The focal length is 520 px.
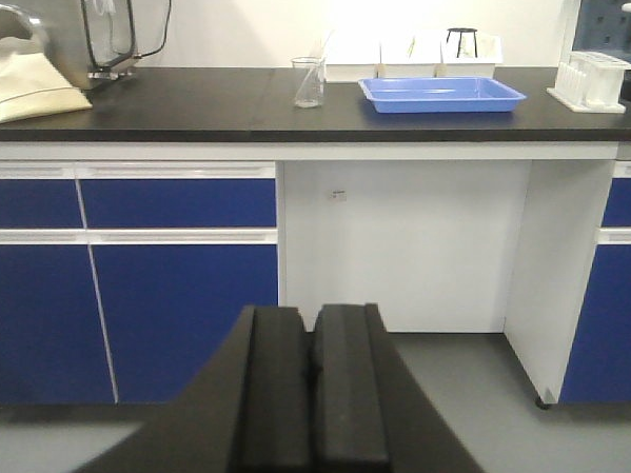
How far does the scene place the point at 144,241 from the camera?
41.75 inches

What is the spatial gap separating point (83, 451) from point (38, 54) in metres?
0.88

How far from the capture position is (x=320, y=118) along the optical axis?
1021 millimetres

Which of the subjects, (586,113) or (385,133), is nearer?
(385,133)

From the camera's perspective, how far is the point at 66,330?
114.2 centimetres

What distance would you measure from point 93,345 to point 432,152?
834 millimetres

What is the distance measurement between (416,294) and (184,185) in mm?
806

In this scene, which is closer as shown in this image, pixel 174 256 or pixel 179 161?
pixel 179 161

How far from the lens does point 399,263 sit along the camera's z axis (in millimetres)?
1493

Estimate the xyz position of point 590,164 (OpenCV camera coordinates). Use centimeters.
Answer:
(57.0, -14.9, 108.5)

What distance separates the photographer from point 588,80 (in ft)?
3.48

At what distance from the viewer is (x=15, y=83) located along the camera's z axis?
1.01 meters

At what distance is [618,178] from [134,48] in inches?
49.23

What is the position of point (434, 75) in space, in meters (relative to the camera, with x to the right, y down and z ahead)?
(0.315, -0.427, 1.361)

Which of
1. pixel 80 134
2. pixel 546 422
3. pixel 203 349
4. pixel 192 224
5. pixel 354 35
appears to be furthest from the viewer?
pixel 354 35

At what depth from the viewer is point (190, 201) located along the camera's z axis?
1029 mm

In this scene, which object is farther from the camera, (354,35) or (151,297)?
(354,35)

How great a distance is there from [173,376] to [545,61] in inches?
55.07

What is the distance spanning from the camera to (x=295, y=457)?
75mm

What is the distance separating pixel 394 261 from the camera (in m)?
1.49

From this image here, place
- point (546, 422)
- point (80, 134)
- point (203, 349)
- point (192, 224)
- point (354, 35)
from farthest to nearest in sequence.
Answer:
1. point (354, 35)
2. point (546, 422)
3. point (203, 349)
4. point (192, 224)
5. point (80, 134)

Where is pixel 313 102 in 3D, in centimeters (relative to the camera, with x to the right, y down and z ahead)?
(-0.5, -29.2, 111.8)

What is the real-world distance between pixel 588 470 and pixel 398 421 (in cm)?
135.4
